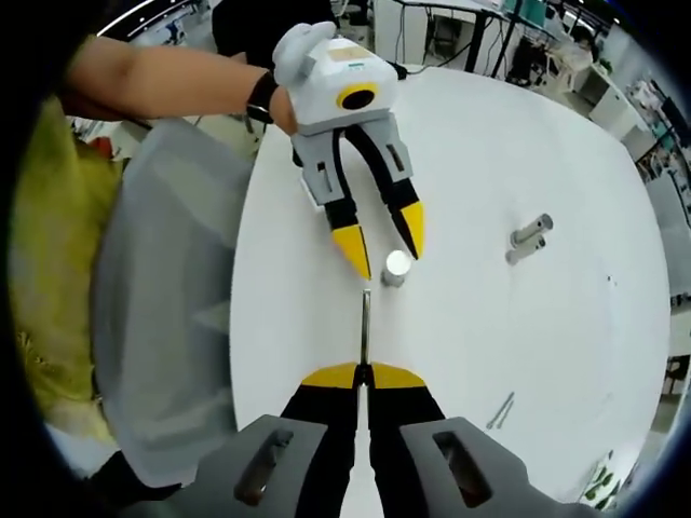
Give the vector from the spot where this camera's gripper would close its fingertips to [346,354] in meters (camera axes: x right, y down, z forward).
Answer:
(-0.016, 0.032, 0.095)

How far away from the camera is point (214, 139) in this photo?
0.24 meters

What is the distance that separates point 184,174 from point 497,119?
19.58 inches

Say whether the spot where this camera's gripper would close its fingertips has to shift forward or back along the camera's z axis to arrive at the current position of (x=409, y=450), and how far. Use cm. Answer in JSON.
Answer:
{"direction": "back", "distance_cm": 8.1}

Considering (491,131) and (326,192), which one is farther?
(491,131)

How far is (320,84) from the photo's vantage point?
100 mm

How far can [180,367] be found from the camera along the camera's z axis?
18.7 cm

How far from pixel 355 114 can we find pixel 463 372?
0.860 feet

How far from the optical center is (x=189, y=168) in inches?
8.31

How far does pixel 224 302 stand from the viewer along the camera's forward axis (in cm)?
27.5

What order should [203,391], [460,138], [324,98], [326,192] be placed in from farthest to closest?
[460,138] → [203,391] → [326,192] → [324,98]

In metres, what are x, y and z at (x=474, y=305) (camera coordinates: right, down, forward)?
(0.128, 0.047, 0.223)

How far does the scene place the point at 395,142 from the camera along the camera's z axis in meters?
0.17

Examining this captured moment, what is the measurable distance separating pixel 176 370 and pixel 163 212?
0.600ft

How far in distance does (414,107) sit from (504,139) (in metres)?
0.16

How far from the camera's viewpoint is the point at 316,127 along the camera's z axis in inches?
5.79

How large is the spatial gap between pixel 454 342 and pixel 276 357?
0.626ft

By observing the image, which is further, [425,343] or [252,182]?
[252,182]

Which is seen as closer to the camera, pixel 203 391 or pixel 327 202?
pixel 327 202

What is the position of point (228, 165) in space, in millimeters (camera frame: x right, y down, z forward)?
(-188, -142, 273)

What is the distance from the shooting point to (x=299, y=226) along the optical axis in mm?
261

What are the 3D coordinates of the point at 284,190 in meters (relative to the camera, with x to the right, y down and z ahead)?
(-0.094, -0.094, 0.276)

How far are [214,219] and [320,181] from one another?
0.19 metres

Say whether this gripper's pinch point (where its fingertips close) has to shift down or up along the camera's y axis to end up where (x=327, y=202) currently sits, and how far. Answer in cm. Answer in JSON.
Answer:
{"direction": "up", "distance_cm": 10.8}

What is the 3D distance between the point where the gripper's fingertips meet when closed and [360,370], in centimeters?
1.7

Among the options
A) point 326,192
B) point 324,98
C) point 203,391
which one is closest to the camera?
point 324,98

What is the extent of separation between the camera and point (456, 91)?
12.45 inches
